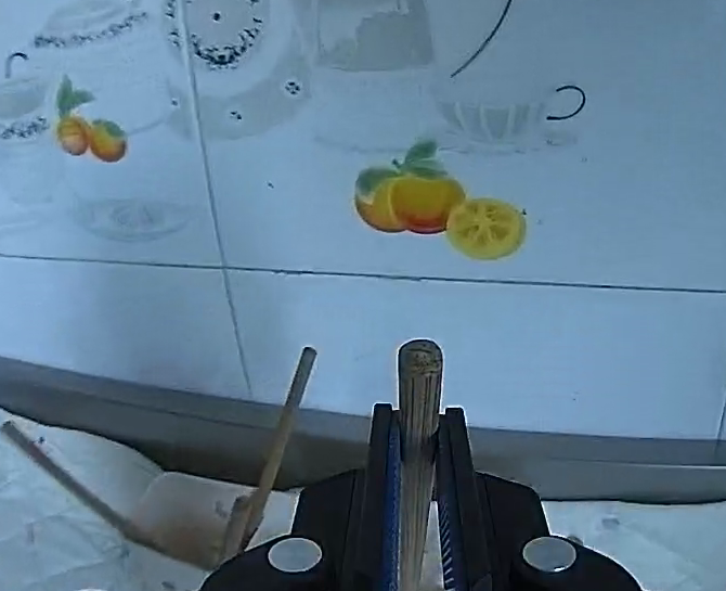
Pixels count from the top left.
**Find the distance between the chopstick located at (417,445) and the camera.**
12.1cm.

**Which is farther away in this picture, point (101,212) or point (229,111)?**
Point (101,212).

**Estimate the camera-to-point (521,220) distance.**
36.3cm.

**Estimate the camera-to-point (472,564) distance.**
7.9cm.

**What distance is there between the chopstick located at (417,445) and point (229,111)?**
31.4cm.

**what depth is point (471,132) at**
34.9cm.

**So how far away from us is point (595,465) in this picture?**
40.0cm.

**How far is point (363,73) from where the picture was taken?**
35.3cm.

